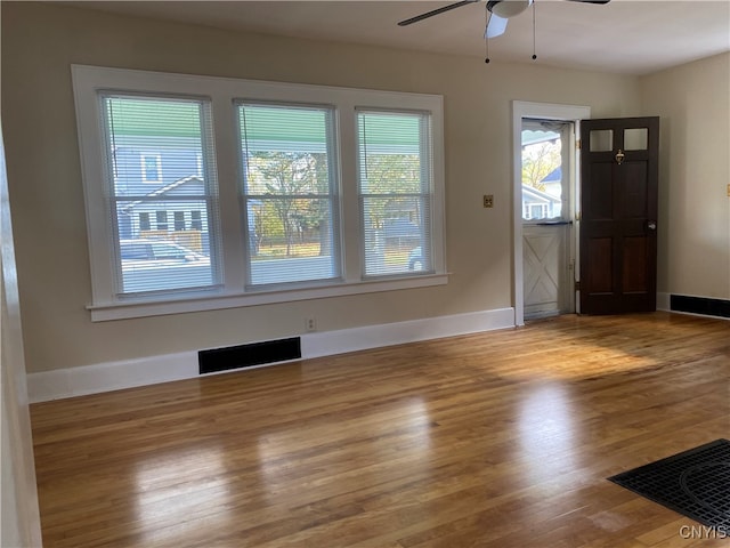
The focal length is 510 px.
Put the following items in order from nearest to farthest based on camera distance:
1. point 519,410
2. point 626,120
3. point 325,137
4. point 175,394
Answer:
1. point 519,410
2. point 175,394
3. point 325,137
4. point 626,120

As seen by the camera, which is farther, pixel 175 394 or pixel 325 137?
pixel 325 137

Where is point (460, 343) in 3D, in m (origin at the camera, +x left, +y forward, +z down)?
(-0.91, 4.83, 0.66)

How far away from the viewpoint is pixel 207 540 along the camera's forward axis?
6.34 feet

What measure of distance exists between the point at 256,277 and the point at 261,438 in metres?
1.71

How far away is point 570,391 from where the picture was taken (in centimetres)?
340

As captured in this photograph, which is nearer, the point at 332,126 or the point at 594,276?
the point at 332,126

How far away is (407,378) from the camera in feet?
12.5

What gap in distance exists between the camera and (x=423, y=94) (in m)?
4.81

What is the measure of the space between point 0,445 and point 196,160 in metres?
3.71

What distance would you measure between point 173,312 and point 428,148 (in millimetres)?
2744

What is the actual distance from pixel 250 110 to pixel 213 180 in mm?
659

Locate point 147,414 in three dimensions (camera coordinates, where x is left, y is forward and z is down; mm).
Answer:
(1398, 3266, 906)

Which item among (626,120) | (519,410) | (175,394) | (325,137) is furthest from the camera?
(626,120)

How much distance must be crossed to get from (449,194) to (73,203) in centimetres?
325

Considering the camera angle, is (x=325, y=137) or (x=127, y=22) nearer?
(x=127, y=22)

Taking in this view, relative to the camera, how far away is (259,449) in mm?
2709

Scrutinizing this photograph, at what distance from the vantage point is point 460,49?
4.76 m

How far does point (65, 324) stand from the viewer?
3650 mm

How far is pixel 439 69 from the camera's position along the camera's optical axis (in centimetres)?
489

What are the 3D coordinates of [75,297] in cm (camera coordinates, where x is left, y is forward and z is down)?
(209, 366, 17)

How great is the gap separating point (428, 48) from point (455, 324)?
8.73 ft

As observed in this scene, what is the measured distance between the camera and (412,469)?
2414 mm
